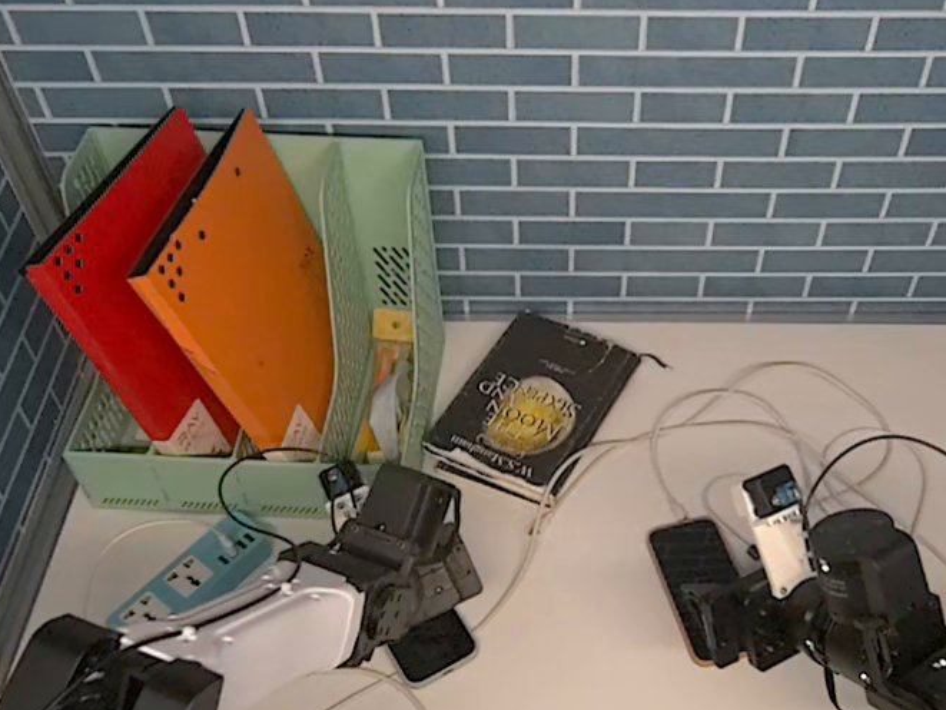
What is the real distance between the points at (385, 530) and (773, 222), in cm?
61.8
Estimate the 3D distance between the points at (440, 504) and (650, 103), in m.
0.49
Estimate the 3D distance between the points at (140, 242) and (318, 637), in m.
0.41
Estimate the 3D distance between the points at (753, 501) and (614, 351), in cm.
41.3
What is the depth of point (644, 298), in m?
1.25
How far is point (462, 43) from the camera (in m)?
1.00
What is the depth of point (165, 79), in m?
1.03
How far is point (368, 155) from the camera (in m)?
1.03
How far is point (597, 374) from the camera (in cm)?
115.4
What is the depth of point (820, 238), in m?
1.18
